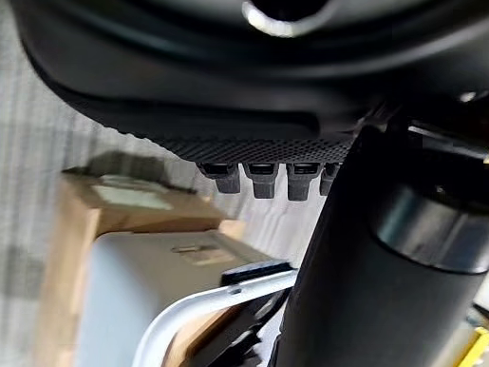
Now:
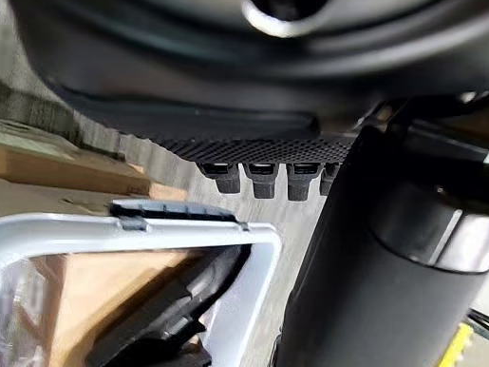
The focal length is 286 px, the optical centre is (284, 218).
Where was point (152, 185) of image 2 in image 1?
[222, 222]
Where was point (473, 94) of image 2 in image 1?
on the gripper
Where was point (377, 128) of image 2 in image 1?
on the gripper
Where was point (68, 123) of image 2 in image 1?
[158, 169]
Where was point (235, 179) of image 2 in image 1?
on the gripper
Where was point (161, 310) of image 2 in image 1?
[239, 332]
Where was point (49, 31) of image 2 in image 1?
on the gripper
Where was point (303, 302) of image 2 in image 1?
on the gripper
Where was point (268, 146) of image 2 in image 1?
on the gripper
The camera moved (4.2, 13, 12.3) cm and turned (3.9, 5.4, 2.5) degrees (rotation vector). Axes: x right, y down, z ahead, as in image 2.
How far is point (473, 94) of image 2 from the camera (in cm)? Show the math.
Same point in image 1: it moves with the camera, so can't triangulate
Estimated depth ≈ 4.7 cm
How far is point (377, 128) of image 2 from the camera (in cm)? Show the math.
Same point in image 1: it moves with the camera, so can't triangulate
Estimated depth ≈ 5.8 cm
